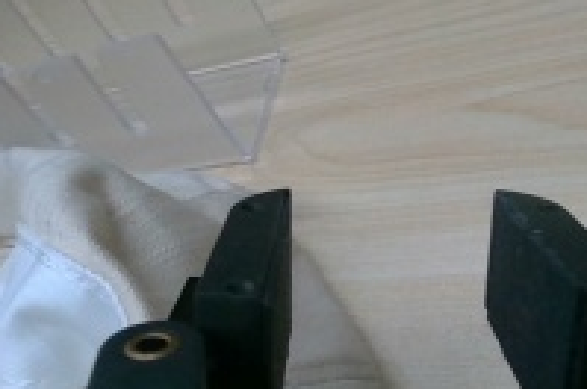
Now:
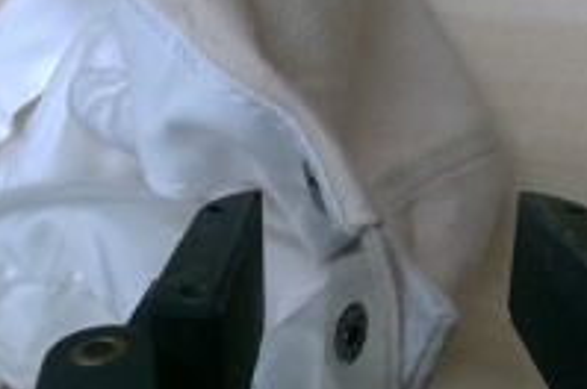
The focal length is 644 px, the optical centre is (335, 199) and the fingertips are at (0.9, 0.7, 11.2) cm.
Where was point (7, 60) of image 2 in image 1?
out of view
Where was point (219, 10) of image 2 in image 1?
[84, 229]
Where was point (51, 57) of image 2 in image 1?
out of view
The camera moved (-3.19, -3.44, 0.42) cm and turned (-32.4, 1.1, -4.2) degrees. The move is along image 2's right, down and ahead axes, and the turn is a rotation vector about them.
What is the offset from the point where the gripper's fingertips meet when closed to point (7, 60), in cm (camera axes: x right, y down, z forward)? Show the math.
In image 1: out of view, so can't triangulate
Estimated depth ≈ 21.3 cm
Right of the camera = (x - centre x) · depth / focal length = (7 - 335) · 21.3 / 644 = -10.8 cm
Down from the camera = (y - centre y) · depth / focal length = (60 - 199) · 21.3 / 644 = -4.6 cm
Offset = (right, down, depth) - fingertips = (-10.8, -4.6, 21.3) - (0.9, 0.7, 11.2) = (-11.7, -5.3, 10.1) cm
Between the fingers? no
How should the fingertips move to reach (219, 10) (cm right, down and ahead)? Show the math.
In image 1: (84, 229)
Lens distortion: small
With the camera's turn undone = (84, 229) rotated by (32.4, -1.1, 4.2) degrees = (41, -194)
Shift in y = -194 - 10 = -204 px
Pixels from centre = -194 - 199 = -393 px
Depth = (focal length · move down - pixels from centre · move ahead) / shift = (644 · (-3.44) - (-393) · 0.42) / (-204) = (-2215.36 - (-165.06)) / (-204) = -2050.3 / (-204) = 10.1 cm
Right of the camera = (x - centre x) · depth / focal length = (219 - 335) · 10.1 / 644 = -1.8 cm
Down from the camera = (y - centre y) · depth / focal length = (10 - 199) · 10.1 / 644 = -3.0 cm
Offset = (right, down, depth) - fingertips = (-1.8, -3.0, 10.1) - (0.9, 0.7, 11.2) = (-2.7, -3.7, -1.1) cm
Between the fingers? no
